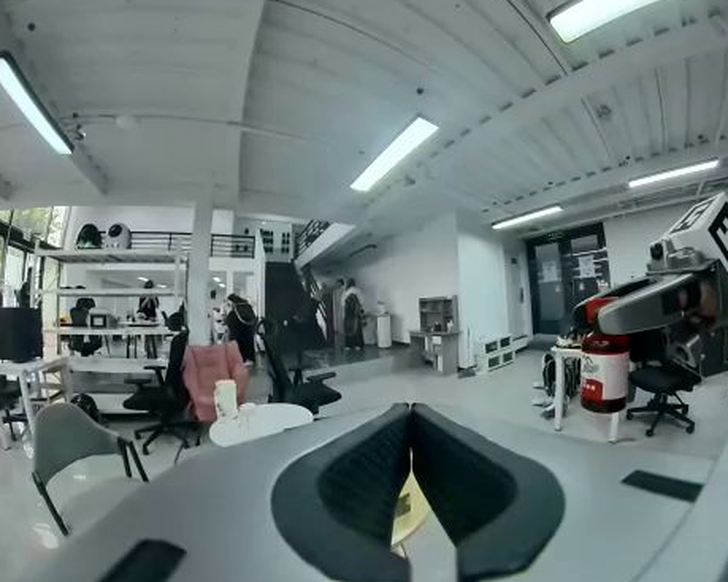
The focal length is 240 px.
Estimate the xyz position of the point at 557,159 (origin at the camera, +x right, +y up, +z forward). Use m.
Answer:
(2.296, 1.640, 2.106)

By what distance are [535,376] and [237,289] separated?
8.834 m

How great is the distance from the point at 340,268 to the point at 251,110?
5.522 meters

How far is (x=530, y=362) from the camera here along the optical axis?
3.531 m

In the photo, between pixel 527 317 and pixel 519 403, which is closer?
pixel 519 403

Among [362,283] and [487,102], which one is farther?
[362,283]

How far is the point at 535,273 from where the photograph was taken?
15.479 ft

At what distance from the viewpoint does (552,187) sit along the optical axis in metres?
2.808

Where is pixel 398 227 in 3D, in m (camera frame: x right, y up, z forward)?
(0.672, 1.263, 4.623)

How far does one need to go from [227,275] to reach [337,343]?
514.3cm

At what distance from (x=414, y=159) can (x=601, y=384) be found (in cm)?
293.4

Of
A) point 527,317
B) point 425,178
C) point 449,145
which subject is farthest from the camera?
point 527,317

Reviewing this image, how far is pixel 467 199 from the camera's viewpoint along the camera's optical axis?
347.0 cm

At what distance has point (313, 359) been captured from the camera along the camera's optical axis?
14.409 ft

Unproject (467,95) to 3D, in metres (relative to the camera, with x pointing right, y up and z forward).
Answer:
(0.786, 1.629, 1.522)

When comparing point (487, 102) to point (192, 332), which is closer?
point (487, 102)

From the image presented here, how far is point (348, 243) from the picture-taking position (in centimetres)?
571.8

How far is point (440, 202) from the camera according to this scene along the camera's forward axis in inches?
144.36

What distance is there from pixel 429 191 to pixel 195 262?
131.38 inches

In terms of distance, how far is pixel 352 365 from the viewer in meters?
3.922

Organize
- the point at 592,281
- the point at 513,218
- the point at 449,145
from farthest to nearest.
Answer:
1. the point at 592,281
2. the point at 513,218
3. the point at 449,145

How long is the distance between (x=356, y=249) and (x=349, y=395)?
396.1 centimetres

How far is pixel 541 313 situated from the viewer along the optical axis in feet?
15.143
